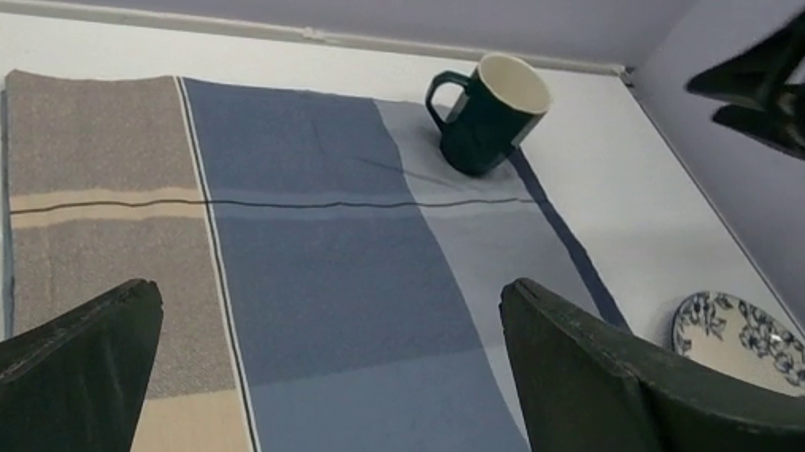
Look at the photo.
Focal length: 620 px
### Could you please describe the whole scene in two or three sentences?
A dark green mug with a cream interior is on a striped cloth in blue, brown and tan, spread over a white surface. A plate with a dark floral rim is partly visible at the right edge. Black gripper fingers reach in from the bottom of the view, and another dark object is at the upper right.

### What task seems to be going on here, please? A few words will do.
Tabletop handling with a gripper

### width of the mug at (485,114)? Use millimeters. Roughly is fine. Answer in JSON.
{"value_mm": 113}

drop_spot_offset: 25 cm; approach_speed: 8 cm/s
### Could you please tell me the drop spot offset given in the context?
25 cm

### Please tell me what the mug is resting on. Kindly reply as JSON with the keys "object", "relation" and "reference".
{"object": "mug", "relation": "on", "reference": "striped cloth"}

